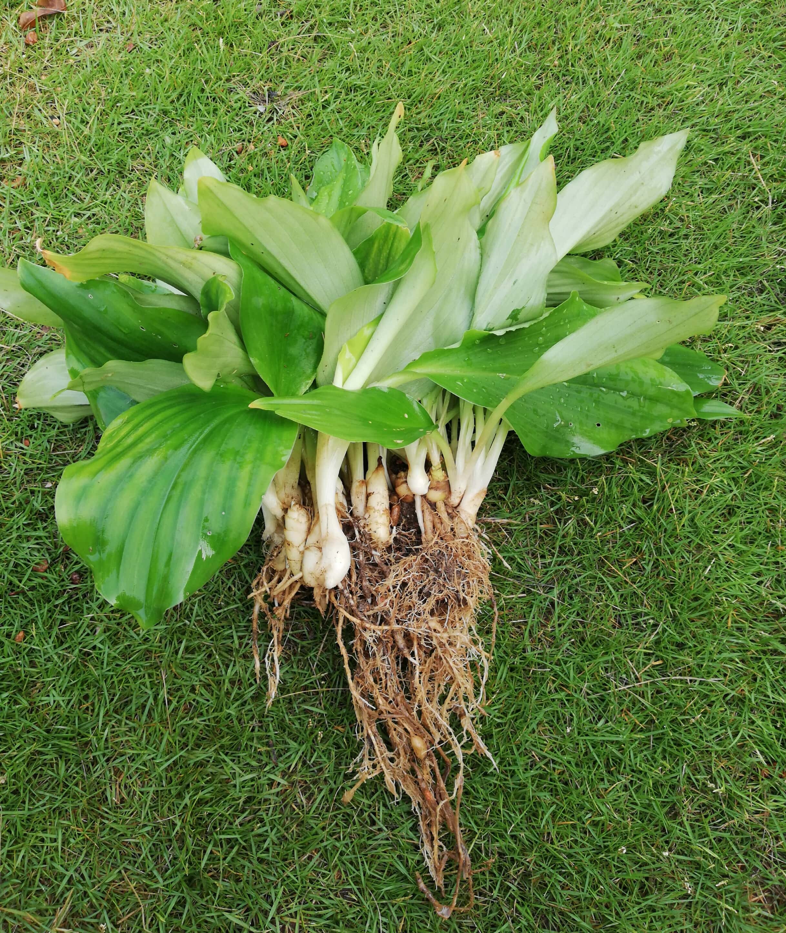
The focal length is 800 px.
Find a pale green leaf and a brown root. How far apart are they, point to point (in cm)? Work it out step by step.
Pale green leaf: pixel (613, 194), depth: about 40.3 cm
Brown root: pixel (419, 677), depth: about 41.8 cm
Gap across the image: about 26.5 cm
Depth gap = 41.8 - 40.3 = 1.5 cm
Total distance = sqrt(gap across the image^2 + depth gap^2) = sqrt(26.5^2 + 1.5^2) = 26.5 cm
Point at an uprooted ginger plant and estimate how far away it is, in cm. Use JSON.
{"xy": [358, 407], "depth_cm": 35.9}
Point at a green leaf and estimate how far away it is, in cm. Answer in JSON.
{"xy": [171, 494], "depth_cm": 34.7}
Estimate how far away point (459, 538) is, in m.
0.426
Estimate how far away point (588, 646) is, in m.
0.448
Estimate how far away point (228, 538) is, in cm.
34.3
